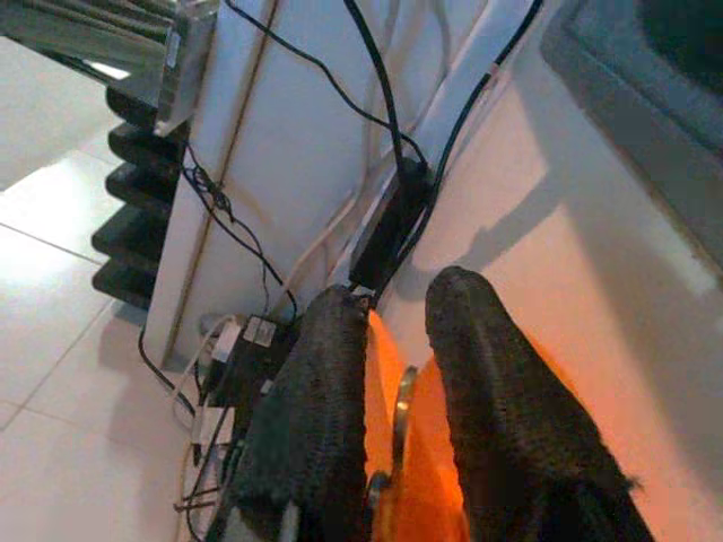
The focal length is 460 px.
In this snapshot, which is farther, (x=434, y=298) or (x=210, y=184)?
(x=210, y=184)

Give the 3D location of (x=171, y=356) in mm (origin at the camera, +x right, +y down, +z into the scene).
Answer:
(-302, 126, 706)

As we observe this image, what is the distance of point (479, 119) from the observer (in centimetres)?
38.6

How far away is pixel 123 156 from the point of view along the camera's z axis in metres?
0.551

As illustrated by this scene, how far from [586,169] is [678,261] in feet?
0.274

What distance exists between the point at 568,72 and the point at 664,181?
0.139 metres

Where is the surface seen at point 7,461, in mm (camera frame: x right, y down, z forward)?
(-449, 233, 569)

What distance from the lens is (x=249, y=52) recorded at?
0.387 metres

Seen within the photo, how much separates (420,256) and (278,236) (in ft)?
0.668

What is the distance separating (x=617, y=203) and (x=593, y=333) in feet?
0.182

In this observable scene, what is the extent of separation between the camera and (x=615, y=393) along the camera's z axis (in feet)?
0.464

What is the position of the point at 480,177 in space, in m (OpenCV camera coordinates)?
(0.085, -0.071, 0.334)

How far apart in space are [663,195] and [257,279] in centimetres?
49.0

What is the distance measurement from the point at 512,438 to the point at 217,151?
0.450 metres

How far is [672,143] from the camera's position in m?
0.165

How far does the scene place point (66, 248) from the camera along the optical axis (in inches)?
31.13

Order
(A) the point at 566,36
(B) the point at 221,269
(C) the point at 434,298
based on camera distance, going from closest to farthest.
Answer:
(C) the point at 434,298, (A) the point at 566,36, (B) the point at 221,269

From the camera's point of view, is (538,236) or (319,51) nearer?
(538,236)

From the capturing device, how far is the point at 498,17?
0.368 m

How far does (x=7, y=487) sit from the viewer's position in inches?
21.78

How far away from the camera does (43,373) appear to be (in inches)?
25.51

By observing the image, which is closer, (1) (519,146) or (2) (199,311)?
(1) (519,146)

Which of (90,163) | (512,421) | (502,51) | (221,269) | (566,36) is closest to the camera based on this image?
(512,421)
